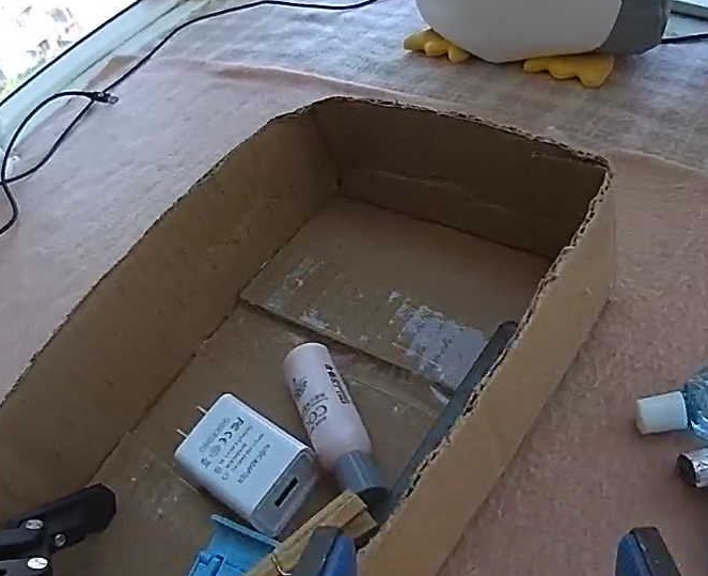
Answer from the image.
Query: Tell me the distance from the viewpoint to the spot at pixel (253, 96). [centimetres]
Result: 47.2 cm or so.
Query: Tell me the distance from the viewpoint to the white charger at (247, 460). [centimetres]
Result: 22.8 cm or so.
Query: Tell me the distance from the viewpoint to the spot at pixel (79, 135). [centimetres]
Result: 54.0 cm or so.
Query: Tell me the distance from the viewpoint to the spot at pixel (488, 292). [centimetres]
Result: 27.4 cm or so.
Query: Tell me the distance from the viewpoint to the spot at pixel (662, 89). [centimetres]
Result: 35.3 cm or so.
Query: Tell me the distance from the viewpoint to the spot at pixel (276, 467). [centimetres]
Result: 22.2 cm or so.
